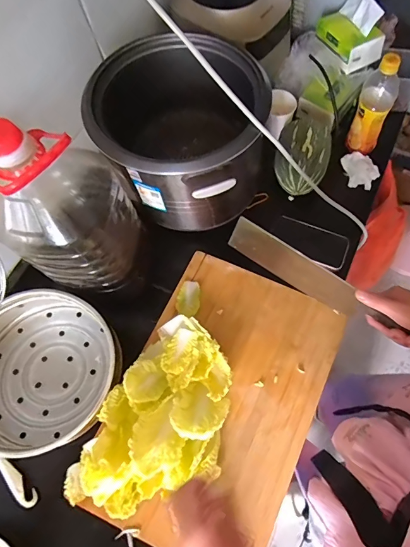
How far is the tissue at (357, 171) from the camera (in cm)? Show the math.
Edge pixels: (342, 169), (378, 169)
Actual span ≈ 7.3 cm
Span in pixels = 378 − 342 = 36 px
Focal length ≈ 370 px
Distance from the camera = focal length × actual span / span in pixels = 370 × 7.3 / 36 = 75.0 cm
